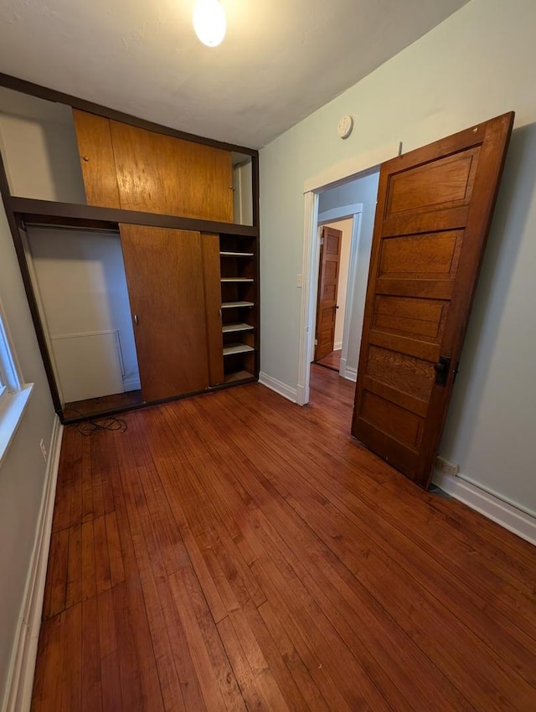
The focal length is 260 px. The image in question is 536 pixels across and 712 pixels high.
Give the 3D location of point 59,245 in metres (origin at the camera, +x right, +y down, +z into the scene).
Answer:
(-2.02, -1.06, 2.54)

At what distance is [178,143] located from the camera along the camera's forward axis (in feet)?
8.27

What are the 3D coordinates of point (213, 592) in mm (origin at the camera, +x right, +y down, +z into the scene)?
(-253, 1090, 1214)

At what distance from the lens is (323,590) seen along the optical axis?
4.00 feet

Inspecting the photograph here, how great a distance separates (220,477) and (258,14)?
272 centimetres

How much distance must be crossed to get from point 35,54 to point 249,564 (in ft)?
10.5

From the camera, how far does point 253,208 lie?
10.1ft

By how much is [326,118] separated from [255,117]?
617mm

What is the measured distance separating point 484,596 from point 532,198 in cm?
188

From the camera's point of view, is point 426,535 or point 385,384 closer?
point 426,535

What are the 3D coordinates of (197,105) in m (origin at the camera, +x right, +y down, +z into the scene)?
(-0.57, -2.00, 2.11)

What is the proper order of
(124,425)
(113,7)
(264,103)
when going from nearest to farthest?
(113,7), (264,103), (124,425)

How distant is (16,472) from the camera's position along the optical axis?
4.05 ft

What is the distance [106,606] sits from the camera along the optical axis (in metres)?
1.16

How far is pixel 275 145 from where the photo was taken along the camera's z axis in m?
2.69

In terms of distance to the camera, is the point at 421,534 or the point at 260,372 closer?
the point at 421,534

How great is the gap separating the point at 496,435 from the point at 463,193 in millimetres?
1359

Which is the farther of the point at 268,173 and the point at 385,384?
the point at 268,173

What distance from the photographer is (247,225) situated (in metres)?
3.07

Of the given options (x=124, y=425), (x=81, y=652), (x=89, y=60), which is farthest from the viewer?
(x=124, y=425)

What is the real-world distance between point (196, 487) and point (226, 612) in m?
0.77

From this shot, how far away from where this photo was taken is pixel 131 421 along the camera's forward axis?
2584 millimetres

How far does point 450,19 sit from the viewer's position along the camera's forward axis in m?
1.40
